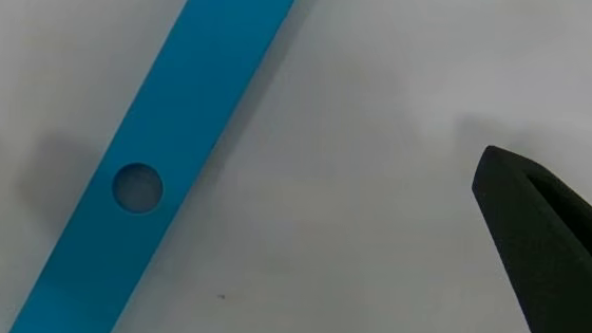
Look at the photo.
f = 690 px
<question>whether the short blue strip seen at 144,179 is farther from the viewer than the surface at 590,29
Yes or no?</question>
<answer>No</answer>
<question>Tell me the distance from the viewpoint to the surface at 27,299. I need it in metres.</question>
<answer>It's 0.127 m away.</answer>
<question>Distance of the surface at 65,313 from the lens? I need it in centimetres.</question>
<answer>It's roughly 12.9 cm from the lens.</answer>
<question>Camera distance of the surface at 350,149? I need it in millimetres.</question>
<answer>The depth is 150 mm.</answer>
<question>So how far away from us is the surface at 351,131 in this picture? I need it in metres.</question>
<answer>0.150 m from the camera.</answer>
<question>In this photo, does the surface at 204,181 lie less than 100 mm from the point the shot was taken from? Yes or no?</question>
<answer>No</answer>
